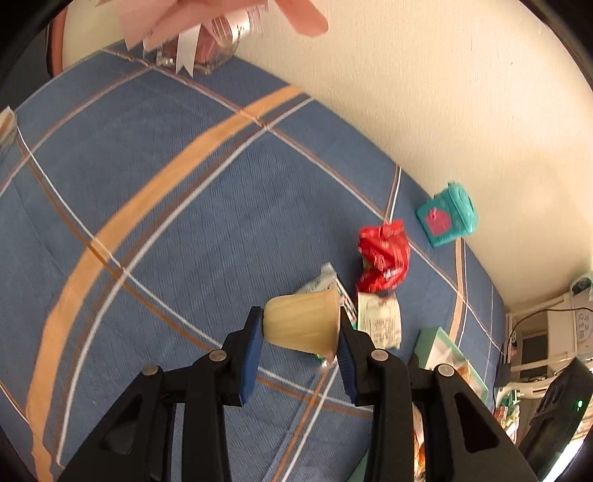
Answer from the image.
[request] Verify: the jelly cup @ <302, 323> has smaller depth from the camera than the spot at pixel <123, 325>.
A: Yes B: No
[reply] A
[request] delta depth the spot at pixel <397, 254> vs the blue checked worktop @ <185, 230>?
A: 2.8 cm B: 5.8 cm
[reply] A
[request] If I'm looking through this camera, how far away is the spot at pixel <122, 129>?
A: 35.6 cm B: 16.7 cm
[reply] B
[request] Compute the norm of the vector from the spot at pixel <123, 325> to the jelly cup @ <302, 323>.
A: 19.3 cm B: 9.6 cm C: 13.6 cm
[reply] C
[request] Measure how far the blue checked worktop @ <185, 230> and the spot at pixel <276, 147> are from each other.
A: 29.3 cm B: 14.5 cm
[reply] B
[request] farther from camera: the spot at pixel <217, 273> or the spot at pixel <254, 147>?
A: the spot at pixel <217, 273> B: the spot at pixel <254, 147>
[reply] B
